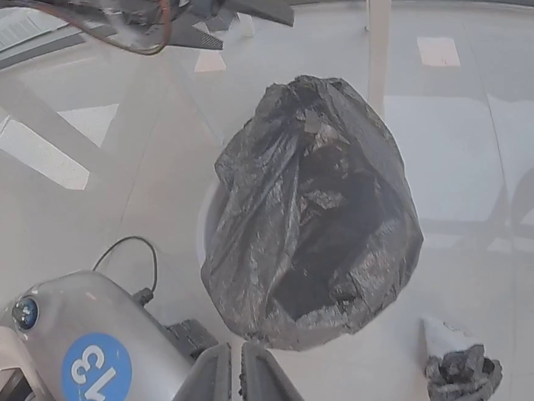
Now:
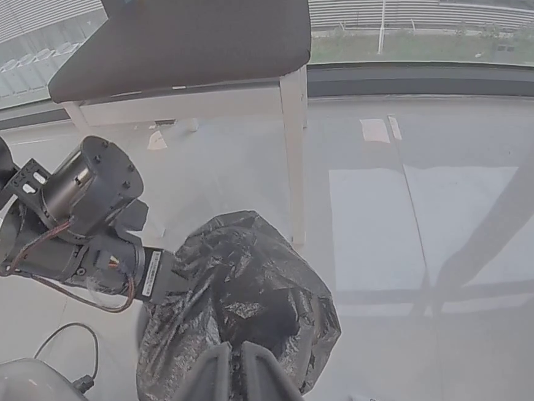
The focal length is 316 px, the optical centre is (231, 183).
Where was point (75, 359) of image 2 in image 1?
[134, 272]
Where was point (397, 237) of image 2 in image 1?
[475, 152]
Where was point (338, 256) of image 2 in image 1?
[412, 168]
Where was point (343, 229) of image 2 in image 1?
[418, 140]
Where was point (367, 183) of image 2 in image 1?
[444, 92]
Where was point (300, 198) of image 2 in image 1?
[379, 97]
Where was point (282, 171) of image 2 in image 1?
[350, 76]
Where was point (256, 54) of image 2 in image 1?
out of view
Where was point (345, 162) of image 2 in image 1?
[419, 69]
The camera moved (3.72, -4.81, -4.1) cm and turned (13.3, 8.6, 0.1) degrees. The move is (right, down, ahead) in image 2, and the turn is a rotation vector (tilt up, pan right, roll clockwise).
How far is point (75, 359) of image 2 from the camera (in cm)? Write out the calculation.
Match in image 1: (134, 272)
Lens distortion: too large to triangulate
Depth ≈ 59.0 cm
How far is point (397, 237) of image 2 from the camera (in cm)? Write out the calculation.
Match in image 1: (475, 152)
Lens distortion: too large to triangulate
Depth ≈ 62.6 cm
